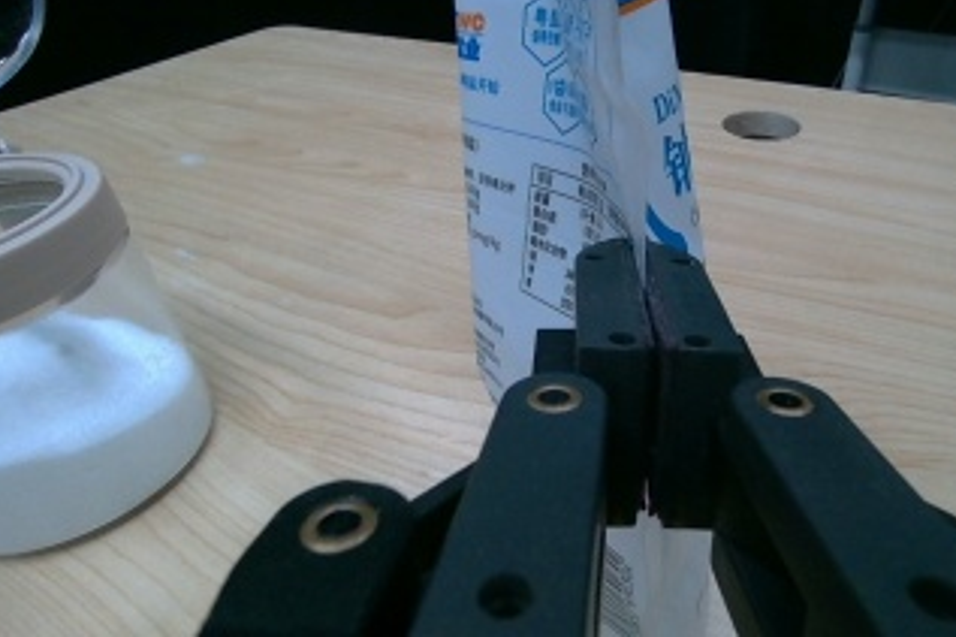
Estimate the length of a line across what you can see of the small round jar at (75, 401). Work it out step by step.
True size ≈ 10.8 cm
Edge pixels: (75, 158), (75, 535)
Apparent size = 535 − 158 = 377 px
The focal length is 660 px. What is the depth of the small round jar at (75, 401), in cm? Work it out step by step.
Depth = focal length × true size / apparent size = 660 × 10.8 / 377 = 18.9 cm
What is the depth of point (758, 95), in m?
0.466
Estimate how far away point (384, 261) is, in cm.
30.9
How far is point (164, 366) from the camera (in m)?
0.201
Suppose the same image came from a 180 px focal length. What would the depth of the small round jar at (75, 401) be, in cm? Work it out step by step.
Depth = focal length × true size / apparent size = 180 × 10.8 / 377 = 5.2 cm
